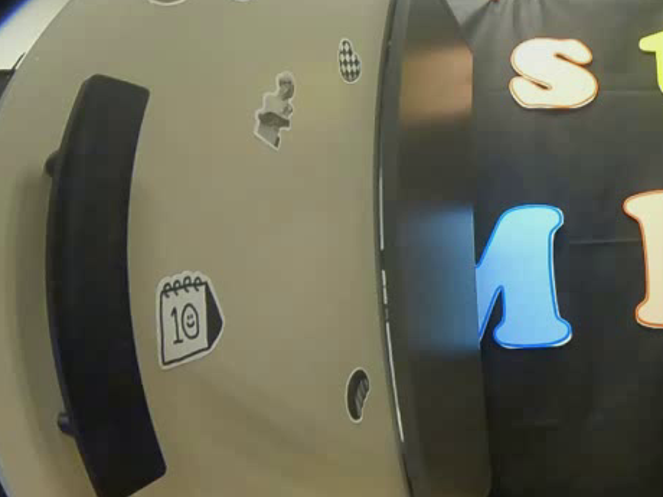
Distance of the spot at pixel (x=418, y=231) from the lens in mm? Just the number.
454
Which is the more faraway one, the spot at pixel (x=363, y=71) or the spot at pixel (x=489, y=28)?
spot at pixel (x=489, y=28)
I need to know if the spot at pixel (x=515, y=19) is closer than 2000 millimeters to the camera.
Yes.
